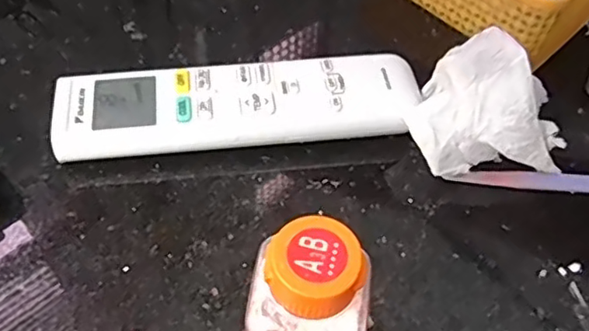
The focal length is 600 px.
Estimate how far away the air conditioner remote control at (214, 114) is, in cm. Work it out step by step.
Edge pixels: (52, 121), (419, 90)
True size across the view ≈ 18.4 cm
Size in pixels = √((419 − 52)² + (121 − 90)²) = 368 px
Distance = focal length × true size ÷ size in pixels = 600 × 18.4 ÷ 368 = 30.0 cm
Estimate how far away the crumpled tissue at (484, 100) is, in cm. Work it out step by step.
Edge pixels: (406, 124), (556, 125)
True size across the view ≈ 7.0 cm
Size in pixels = √((556 − 406)² + (125 − 124)²) = 150 px
Distance = focal length × true size ÷ size in pixels = 600 × 7.0 ÷ 150 = 28.0 cm
